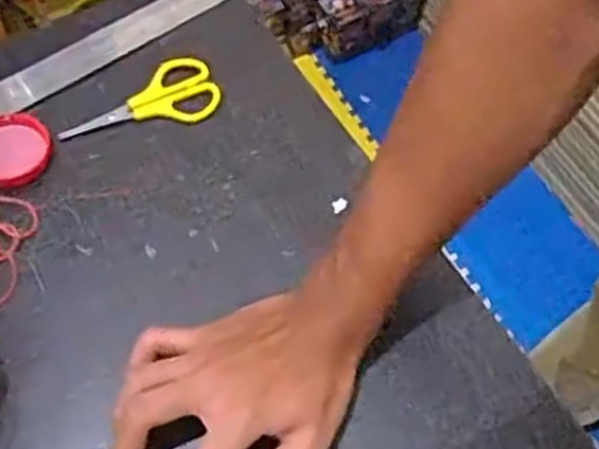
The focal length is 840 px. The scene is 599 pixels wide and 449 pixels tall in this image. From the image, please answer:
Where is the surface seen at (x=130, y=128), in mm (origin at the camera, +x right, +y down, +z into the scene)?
(-118, -68, 593)

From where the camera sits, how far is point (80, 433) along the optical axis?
505mm

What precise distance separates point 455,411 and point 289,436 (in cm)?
11.6

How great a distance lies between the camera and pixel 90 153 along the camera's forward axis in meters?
0.584

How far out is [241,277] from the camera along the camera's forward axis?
21.95 inches

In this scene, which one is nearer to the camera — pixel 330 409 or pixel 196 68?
pixel 330 409

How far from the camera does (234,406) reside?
472 millimetres

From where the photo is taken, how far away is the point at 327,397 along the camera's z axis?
478 millimetres

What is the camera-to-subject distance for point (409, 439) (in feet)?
1.712

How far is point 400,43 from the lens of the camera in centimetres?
146.7

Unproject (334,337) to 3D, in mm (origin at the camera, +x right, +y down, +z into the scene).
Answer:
(20, 63, 477)

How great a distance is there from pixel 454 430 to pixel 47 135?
1.103 feet

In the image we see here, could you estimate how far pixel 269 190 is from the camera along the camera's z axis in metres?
0.574

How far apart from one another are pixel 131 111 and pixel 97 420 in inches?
8.50

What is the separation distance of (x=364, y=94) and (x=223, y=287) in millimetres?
920

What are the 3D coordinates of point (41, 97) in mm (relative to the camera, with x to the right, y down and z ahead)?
(-184, -91, 604)

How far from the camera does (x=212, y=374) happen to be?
0.474 metres

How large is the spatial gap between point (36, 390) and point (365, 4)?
1028 mm

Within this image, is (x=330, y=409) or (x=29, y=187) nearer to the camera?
(x=330, y=409)

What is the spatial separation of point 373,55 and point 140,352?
105.2cm
